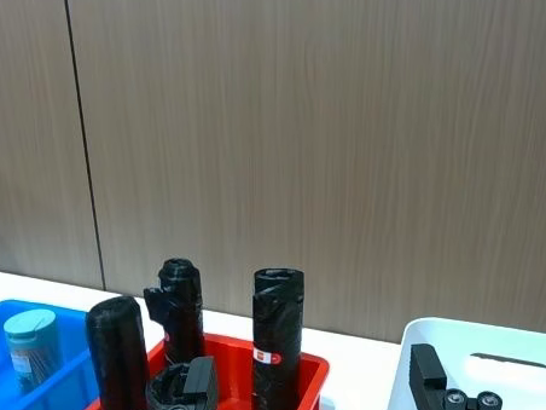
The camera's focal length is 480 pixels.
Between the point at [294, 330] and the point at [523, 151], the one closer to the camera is the point at [294, 330].
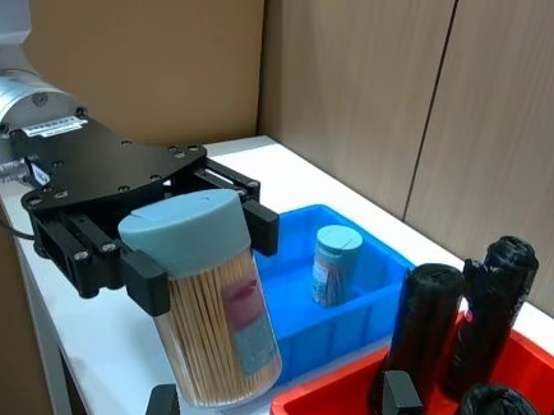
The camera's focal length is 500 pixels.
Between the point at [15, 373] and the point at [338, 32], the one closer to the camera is the point at [338, 32].
